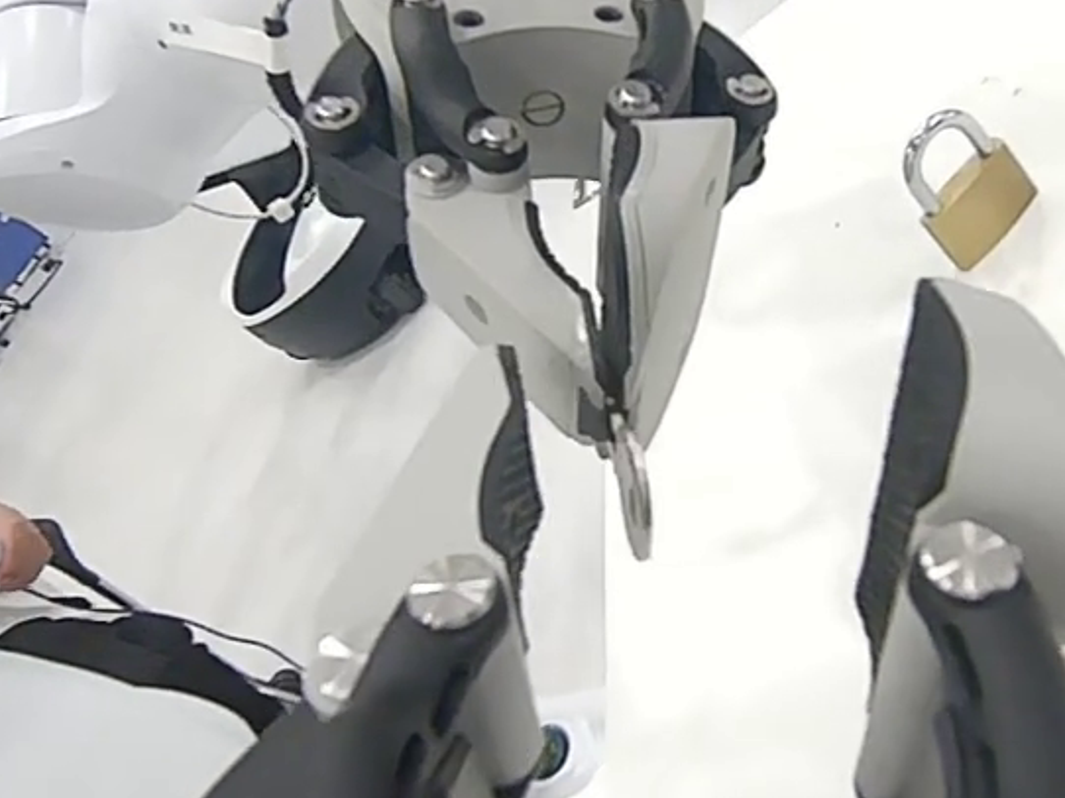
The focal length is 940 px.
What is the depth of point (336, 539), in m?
1.720
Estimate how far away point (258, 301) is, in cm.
211.4
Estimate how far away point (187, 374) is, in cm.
271.8
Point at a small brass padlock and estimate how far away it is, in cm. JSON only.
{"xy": [985, 195], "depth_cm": 37.0}
